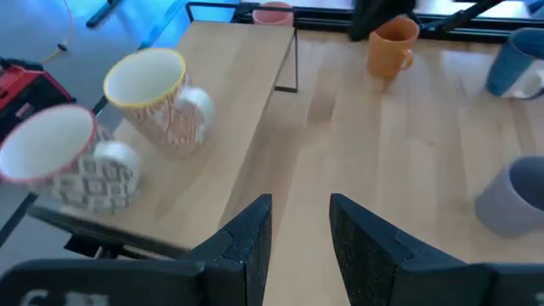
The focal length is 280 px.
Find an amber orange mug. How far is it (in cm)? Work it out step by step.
Pixel: (388, 66)
Edge pixels: (369, 42), (410, 51)
Apparent size = sqrt((410 - 369)^2 + (51 - 42)^2) = 42 px
True size ≈ 8.4 cm
Depth = focal length * true size / apparent size = 280 * 8.4 / 42 = 56.0 cm
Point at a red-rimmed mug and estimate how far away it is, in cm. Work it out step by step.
Pixel: (52, 139)
Edge pixels: (57, 197), (90, 112)
Apparent size = sqrt((90 - 57)^2 + (197 - 112)^2) = 91 px
True size ≈ 8.0 cm
Depth = focal length * true size / apparent size = 280 * 8.0 / 91 = 24.6 cm
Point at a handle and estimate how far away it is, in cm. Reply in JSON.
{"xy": [112, 151], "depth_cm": 24.5}
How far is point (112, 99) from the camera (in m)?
0.26
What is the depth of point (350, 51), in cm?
66.7
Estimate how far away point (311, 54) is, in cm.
67.1
